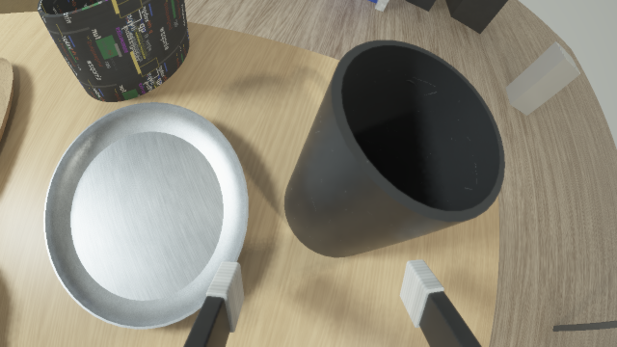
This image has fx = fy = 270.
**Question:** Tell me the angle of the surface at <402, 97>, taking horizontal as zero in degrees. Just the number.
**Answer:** 90

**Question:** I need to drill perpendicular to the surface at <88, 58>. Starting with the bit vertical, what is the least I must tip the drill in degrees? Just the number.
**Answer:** 89

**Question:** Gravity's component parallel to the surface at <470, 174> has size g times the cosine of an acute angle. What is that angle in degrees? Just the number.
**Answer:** 0

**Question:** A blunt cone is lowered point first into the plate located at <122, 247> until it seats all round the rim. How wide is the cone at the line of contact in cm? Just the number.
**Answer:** 14

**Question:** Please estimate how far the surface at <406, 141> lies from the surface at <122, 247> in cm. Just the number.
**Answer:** 17

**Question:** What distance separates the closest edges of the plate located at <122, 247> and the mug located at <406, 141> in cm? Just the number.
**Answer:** 2

